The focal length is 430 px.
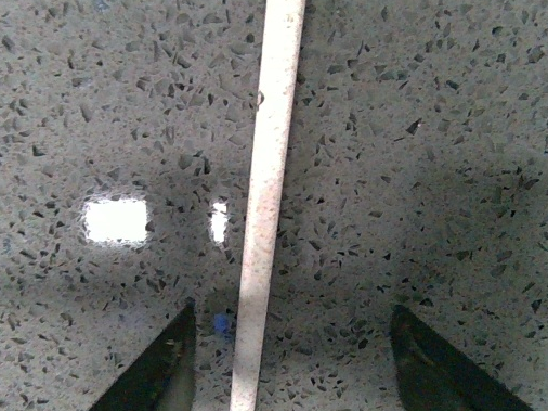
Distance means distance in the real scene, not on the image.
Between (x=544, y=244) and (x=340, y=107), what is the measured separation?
5.7 cm

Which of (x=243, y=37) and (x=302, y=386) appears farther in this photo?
(x=302, y=386)

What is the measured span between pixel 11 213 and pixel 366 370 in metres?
0.094

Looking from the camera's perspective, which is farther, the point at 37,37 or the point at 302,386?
the point at 302,386

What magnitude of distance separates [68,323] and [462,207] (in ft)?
0.322

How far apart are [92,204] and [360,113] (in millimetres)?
63

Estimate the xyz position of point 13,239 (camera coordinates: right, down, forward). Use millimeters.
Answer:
(-62, 8, 99)

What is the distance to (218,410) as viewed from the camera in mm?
110

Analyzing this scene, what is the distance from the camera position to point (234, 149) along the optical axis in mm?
94

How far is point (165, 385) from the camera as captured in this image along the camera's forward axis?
0.232ft

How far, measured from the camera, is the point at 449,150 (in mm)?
95

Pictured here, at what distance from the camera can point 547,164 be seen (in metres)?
0.096

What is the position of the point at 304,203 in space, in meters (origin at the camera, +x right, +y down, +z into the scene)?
(0.007, 0.000, 0.097)

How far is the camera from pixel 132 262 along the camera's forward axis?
101 millimetres

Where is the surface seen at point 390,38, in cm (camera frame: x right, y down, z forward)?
(2.3, -3.4, 8.9)

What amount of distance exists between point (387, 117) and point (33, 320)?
98mm

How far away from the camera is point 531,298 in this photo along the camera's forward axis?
104 millimetres

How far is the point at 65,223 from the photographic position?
0.098m

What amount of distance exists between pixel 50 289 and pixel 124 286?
0.019 m

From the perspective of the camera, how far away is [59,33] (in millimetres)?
88
